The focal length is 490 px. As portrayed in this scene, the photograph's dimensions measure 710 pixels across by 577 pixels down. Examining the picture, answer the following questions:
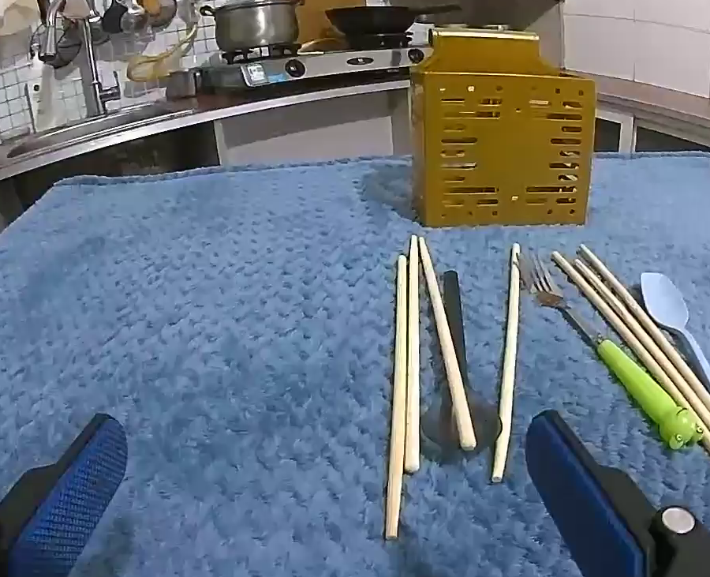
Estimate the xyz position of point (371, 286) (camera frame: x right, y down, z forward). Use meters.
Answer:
(0.011, -0.002, 0.327)

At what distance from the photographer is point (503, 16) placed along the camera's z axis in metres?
1.857

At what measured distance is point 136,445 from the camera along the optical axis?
0.678ft

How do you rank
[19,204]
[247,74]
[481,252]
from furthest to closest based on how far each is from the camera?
[247,74] > [19,204] > [481,252]

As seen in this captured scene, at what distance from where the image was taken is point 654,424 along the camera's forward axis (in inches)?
7.93

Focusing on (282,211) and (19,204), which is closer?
(282,211)

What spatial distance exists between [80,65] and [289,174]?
46.73 inches

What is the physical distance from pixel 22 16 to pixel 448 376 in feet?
4.918

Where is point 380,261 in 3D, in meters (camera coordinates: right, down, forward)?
(0.019, -0.020, 0.356)

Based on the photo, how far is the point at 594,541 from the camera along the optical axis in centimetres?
7.4

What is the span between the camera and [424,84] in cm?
34.8

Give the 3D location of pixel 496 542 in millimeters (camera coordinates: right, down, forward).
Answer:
(55, 96, 161)

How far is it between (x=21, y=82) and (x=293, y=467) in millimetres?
1581

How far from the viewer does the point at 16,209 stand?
0.926m

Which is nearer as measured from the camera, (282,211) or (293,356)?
(293,356)

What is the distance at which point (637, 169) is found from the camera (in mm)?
548

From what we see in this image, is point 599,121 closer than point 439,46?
No

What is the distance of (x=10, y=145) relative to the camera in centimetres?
108.6

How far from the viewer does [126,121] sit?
3.615 feet

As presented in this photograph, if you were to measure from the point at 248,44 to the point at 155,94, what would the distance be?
430mm

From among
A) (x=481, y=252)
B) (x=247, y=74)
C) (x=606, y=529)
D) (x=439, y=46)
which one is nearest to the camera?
(x=606, y=529)

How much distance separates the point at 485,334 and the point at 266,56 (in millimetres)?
1228

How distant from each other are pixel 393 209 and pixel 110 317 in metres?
0.258
